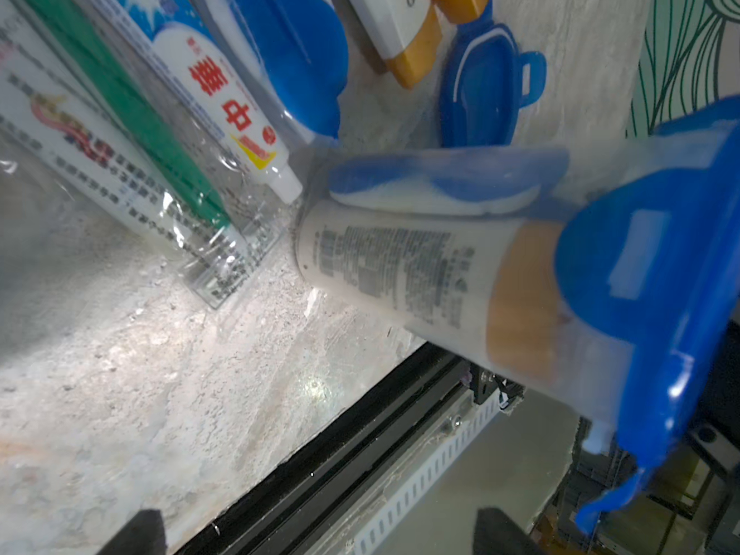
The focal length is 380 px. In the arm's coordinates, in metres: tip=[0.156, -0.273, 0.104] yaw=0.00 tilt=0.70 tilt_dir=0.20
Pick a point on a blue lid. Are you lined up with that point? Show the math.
Blue lid: pixel (694, 214)
Spot straight below the gripper: (179, 374)
Error right in the image ≈ 0.064 m
Error up in the image ≈ 0.071 m
Image right, in the arm's axes = (cos(yaw), sin(yaw)) = (cos(0.00), sin(0.00)) = (1.000, 0.000)
Image up, in the arm's axes = (-sin(yaw), cos(yaw)) = (0.000, 1.000)
Move = error right × image right + error up × image up = 0.064 × (1.000, 0.000) + 0.071 × (0.000, 1.000) = (0.064, 0.071) m
Goal = tip + move = (0.156, -0.273) + (0.064, 0.071) = (0.220, -0.202) m
Length of the move = √(0.064² + 0.071²) = 0.096 m
Lined up (within 0.02 m)? 0.096 ≥ 0.02, so no
